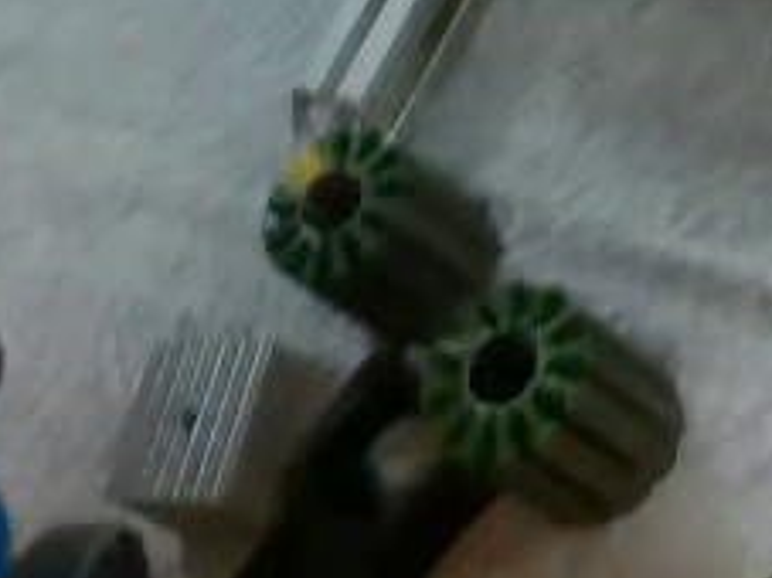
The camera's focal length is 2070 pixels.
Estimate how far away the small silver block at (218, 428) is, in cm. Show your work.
Actual size ~ 4.7 cm
Opposite edges: (174, 528), (260, 335)
Apparent size = sqrt((260 - 174)**2 + (528 - 335)**2) = 211 px
Distance from the camera = focal length * actual size / apparent size = 2070 * 4.7 / 211 = 46.1 cm
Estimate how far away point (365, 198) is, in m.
0.455
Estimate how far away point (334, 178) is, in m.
0.466
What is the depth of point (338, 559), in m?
0.439
